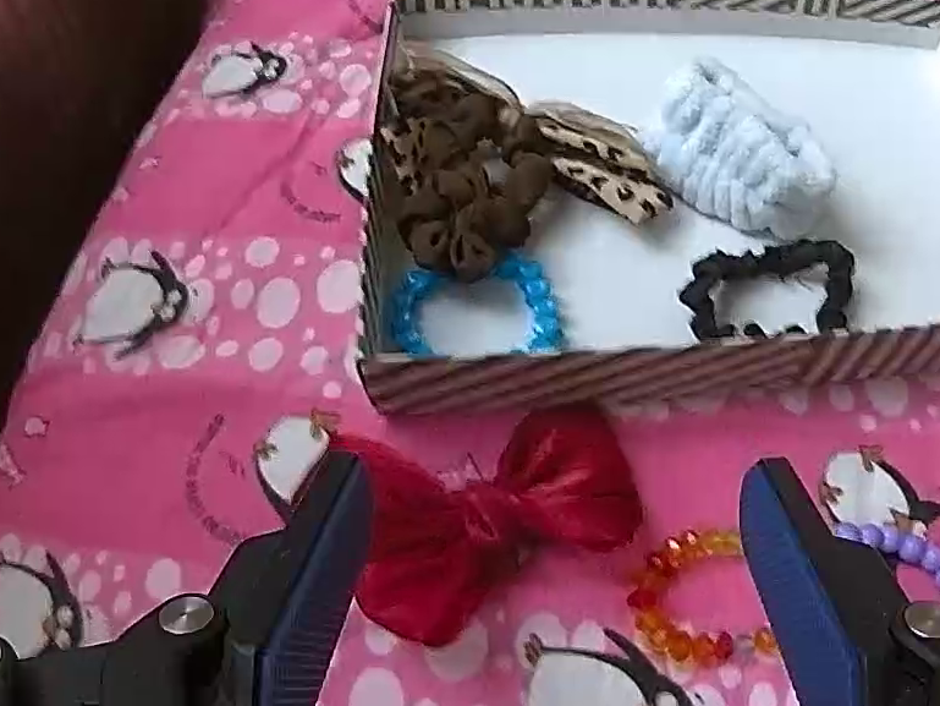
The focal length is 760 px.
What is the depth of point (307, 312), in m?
0.277
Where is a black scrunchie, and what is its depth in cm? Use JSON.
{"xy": [791, 257], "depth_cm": 28.6}
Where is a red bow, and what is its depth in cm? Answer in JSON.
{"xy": [560, 483], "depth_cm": 23.1}
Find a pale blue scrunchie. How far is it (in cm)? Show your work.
Position in the image: (736, 157)
Edges: (661, 103), (819, 215)
Apparent span = sqrt((819 - 661)^2 + (215 - 103)^2) = 194 px
Real span ≈ 7.8 cm
Distance = focal length * real span / apparent span = 760 * 7.8 / 194 = 30.6 cm
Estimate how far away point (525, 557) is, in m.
0.224
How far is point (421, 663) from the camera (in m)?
0.203
